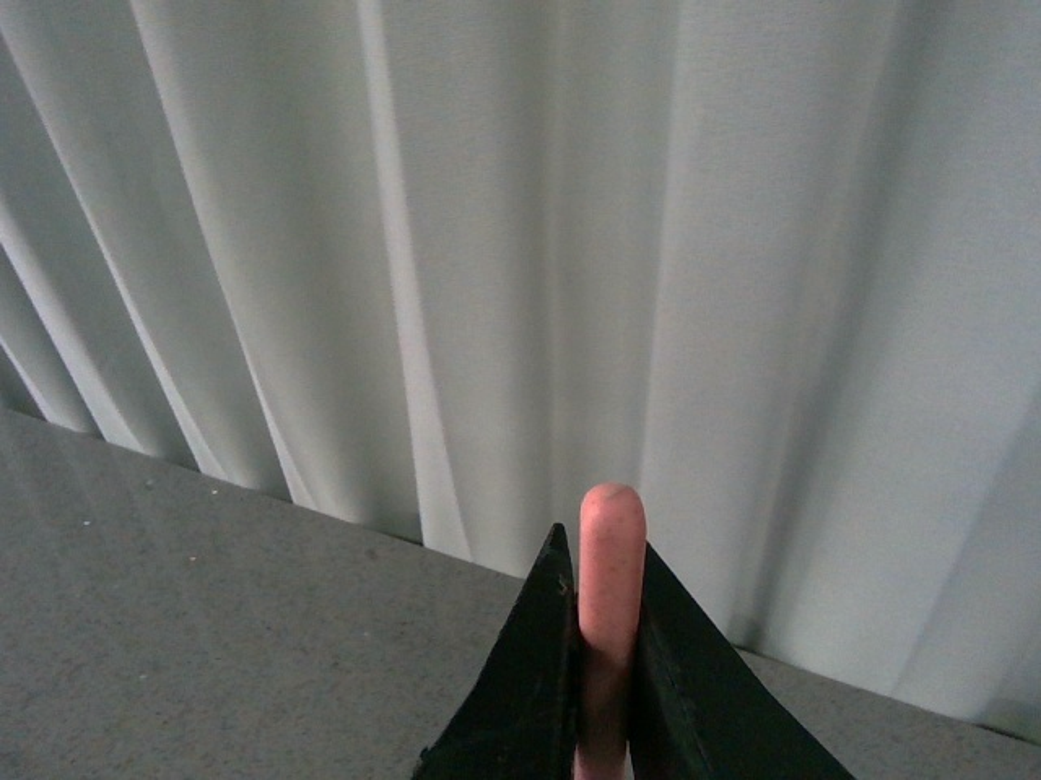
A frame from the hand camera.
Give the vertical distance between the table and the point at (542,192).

12.8in.

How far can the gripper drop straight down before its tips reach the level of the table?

14.6in.

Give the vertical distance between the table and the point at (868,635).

2.2in.

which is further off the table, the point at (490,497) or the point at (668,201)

The point at (668,201).

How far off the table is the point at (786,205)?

13.4in.

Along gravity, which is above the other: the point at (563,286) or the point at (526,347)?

The point at (563,286).

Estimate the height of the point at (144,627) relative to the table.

0.0in.

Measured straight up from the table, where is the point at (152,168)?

13.0in.

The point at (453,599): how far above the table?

0.0in.

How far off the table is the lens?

17.6in.

